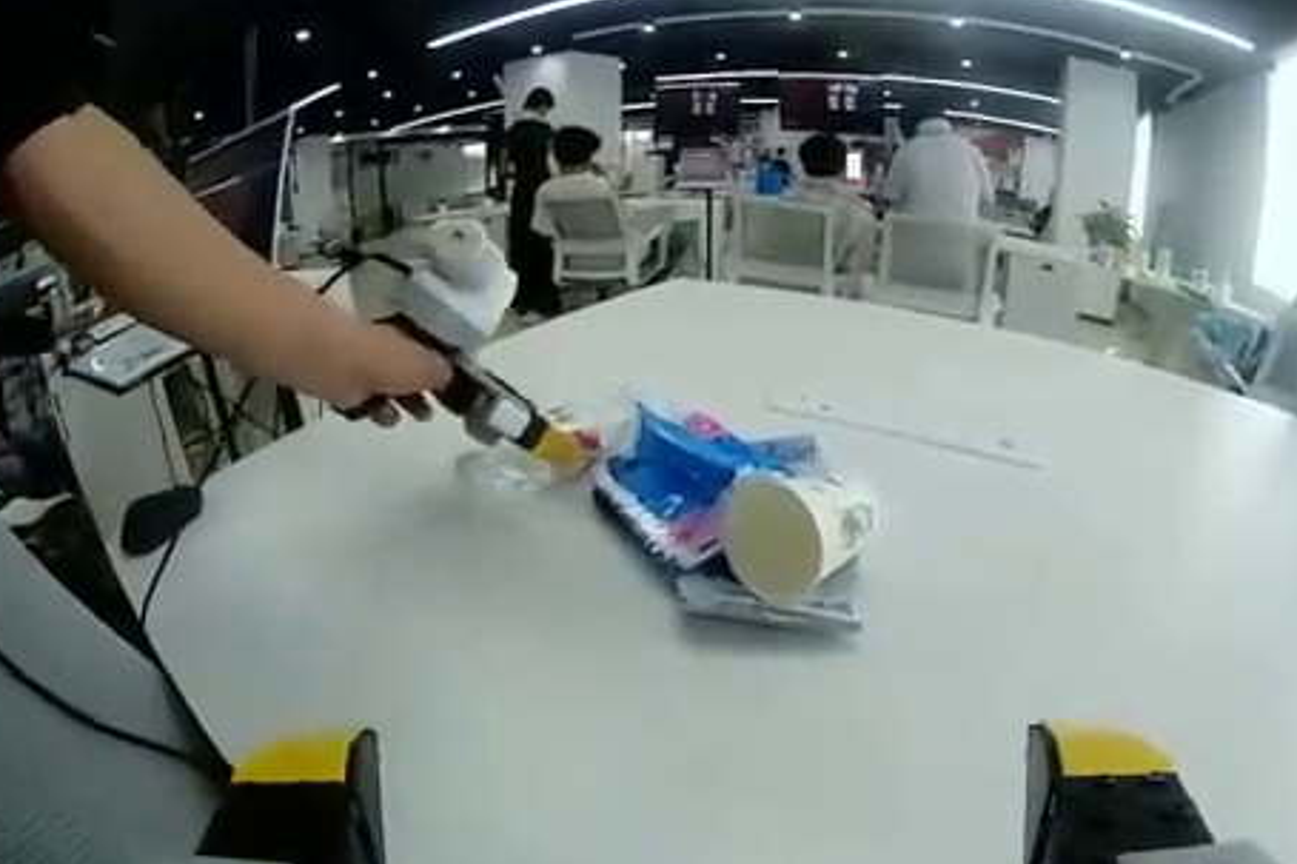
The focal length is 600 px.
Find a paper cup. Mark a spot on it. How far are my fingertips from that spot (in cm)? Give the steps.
Where the fingertips would meet: at (747, 724), depth ~ 12.8 cm
Paper cup: at (796, 531), depth ~ 31.7 cm
Ahead = object depth - fingertip depth = 31.7 - 12.8 = 18.9 cm
Right of the fingertips ~ 4.1 cm
Down from the fingertips ~ -2.7 cm
Straight-line distance = sqrt(ahead**2 + right**2 + down**2) = sqrt(18.9**2 + 4.1**2 + (-2.7)**2) = 19.5 cm
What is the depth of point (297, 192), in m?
4.476
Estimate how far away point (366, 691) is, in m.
0.286
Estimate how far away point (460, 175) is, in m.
4.982
